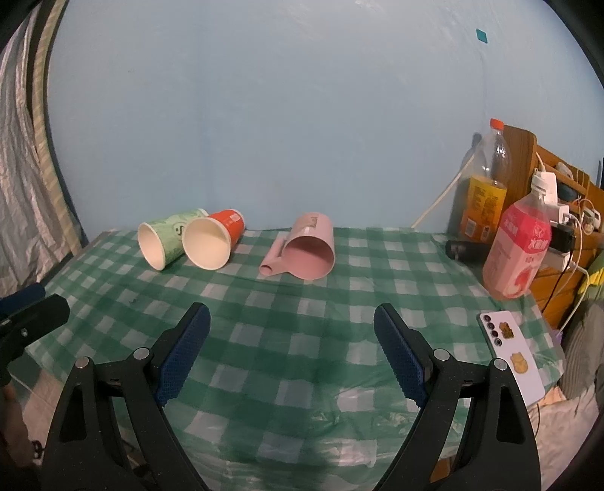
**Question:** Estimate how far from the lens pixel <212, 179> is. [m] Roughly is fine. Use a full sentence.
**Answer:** In this image, the depth of pixel <212, 179> is roughly 0.43 m.

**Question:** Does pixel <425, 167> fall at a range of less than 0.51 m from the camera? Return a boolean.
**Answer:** true

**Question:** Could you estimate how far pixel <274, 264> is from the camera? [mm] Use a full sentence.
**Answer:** Pixel <274, 264> sits 338 mm from the camera.

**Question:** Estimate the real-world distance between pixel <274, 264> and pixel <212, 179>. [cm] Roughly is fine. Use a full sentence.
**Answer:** distance from pixel <274, 264> to pixel <212, 179> is roughly 22 cm

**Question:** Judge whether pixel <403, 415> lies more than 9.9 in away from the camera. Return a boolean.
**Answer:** false

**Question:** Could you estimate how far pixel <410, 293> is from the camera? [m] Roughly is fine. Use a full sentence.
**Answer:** Along the camera's viewing axis, pixel <410, 293> is 0.30 m out.

